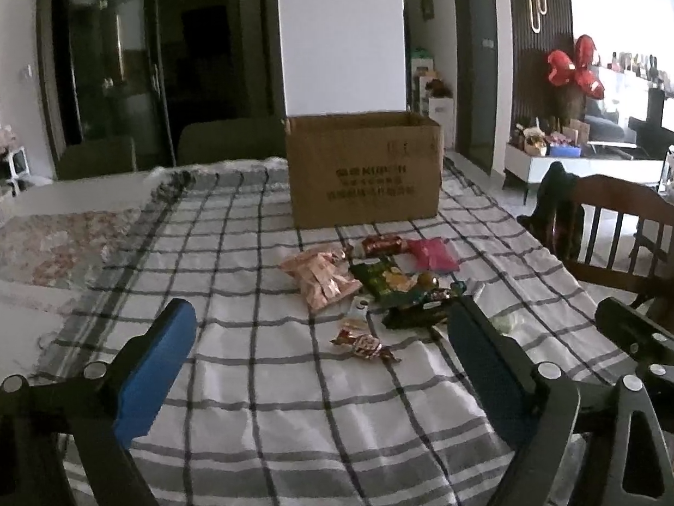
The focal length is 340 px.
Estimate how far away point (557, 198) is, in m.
0.53
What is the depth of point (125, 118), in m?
1.70
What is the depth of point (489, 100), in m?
2.77
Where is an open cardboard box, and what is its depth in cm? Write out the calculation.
Pixel: (362, 169)
Edges: (288, 173), (442, 163)
Size in pixels = √((442 - 288)² + (173 - 163)²) = 154 px
Actual size ≈ 23.2 cm
Depth = focal length · actual size / size in pixels = 340 · 23.2 / 154 = 51.2 cm
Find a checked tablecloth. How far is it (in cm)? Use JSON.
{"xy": [271, 411], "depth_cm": 23.1}
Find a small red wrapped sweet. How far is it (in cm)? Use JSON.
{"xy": [364, 343], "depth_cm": 28.2}
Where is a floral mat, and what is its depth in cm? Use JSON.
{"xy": [64, 237], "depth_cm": 53.6}
